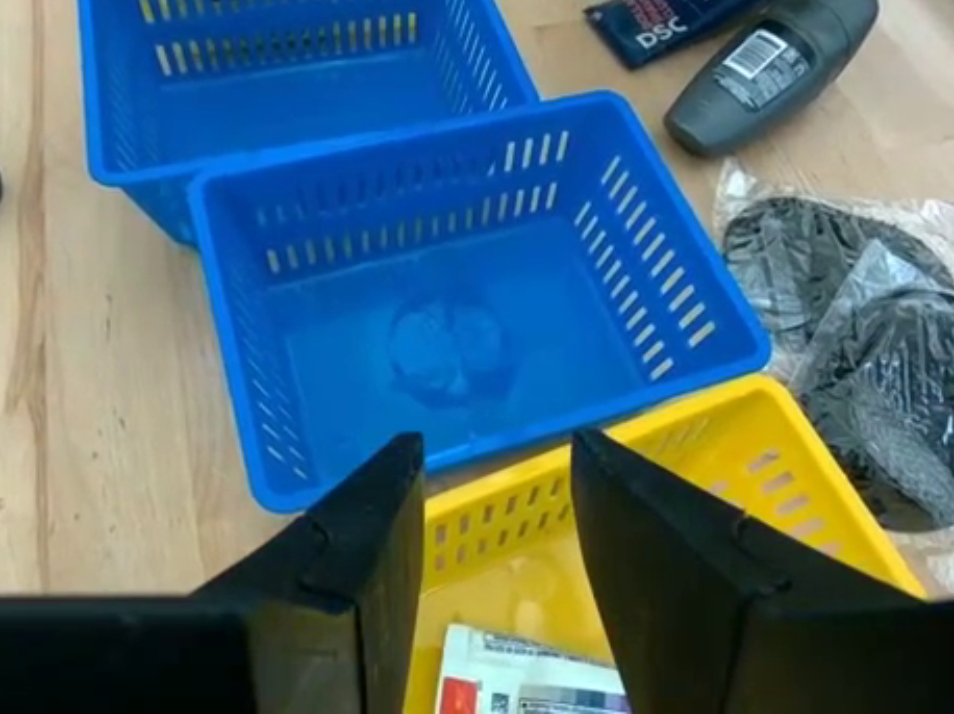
Does the slotted plastic yellow bin seen at (x=730, y=436) have to shift right or left so it's in the horizontal middle of the photo?
Answer: left
Is the blue bin seen at (x=475, y=294) too wide for a 0.3 m grip?
Answer: no
Getting the slotted plastic yellow bin seen at (x=730, y=436) to the blue bin seen at (x=475, y=294) means moving it which way on screen, right or left?
Answer: left
Which way does the blue bin seen at (x=475, y=294) have to go in the picture to reach the slotted plastic yellow bin seen at (x=730, y=436)? Up or down?
Answer: down
